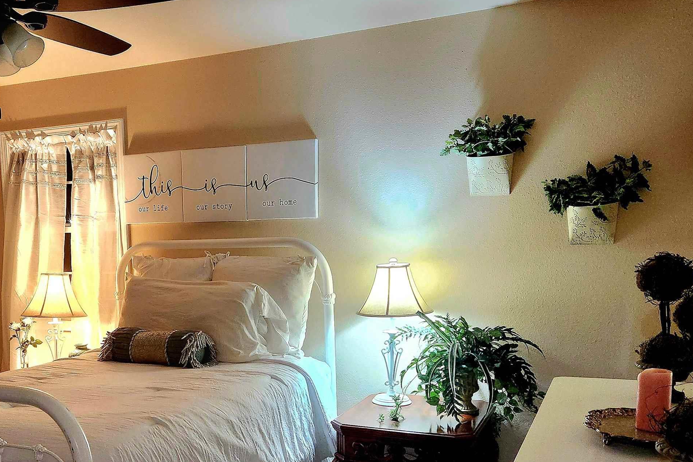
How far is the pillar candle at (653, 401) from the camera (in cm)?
172.4
